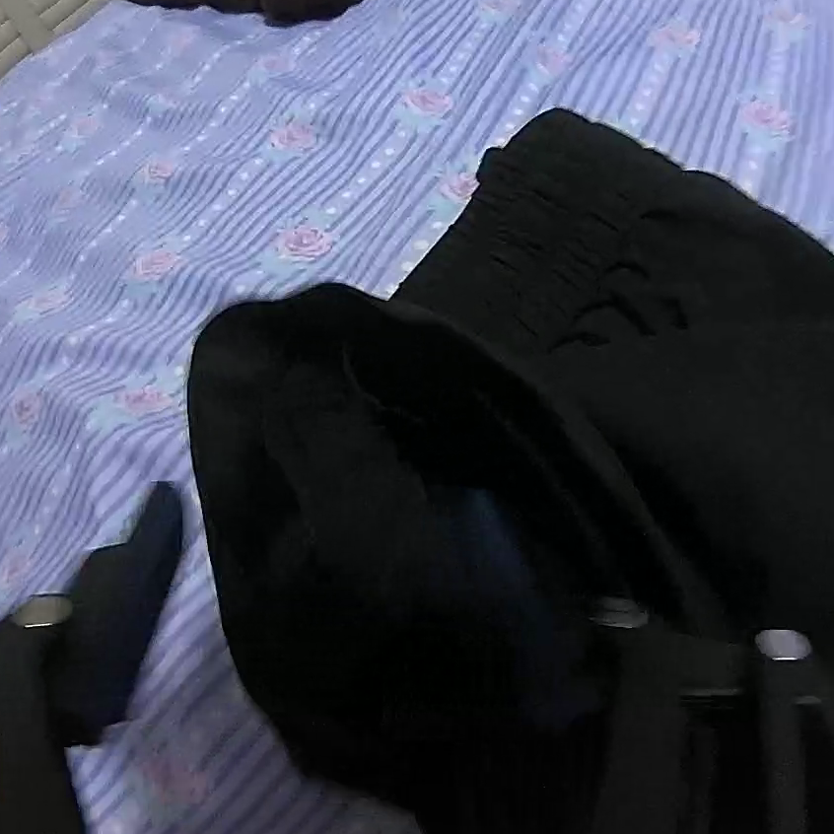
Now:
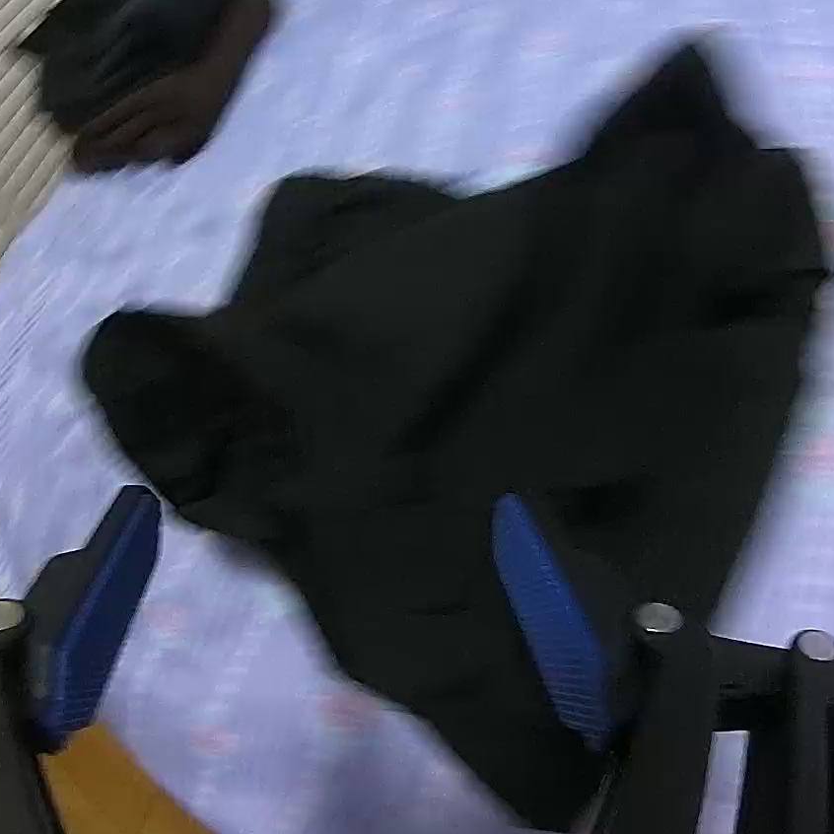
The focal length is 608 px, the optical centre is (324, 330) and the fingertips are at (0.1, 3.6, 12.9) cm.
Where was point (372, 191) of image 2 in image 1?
[719, 208]
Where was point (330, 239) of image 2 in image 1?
[649, 268]
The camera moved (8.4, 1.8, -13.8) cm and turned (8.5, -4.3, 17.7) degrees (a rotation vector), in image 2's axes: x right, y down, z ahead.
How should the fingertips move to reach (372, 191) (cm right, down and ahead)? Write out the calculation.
Match in image 1: (719, 208)
Lens distortion: too large to triangulate
Depth ≈ 26.8 cm
Right of the camera = (x - centre x) * depth / focal length = (372 - 324) * 26.8 / 608 = 2.1 cm
Down from the camera = (y - centre y) * depth / focal length = (191 - 330) * 26.8 / 608 = -6.1 cm
Offset = (right, down, depth) - fingertips = (2.1, -6.1, 26.8) - (0.1, 3.6, 12.9) = (2.0, -9.7, 13.9) cm
Between the fingers? no
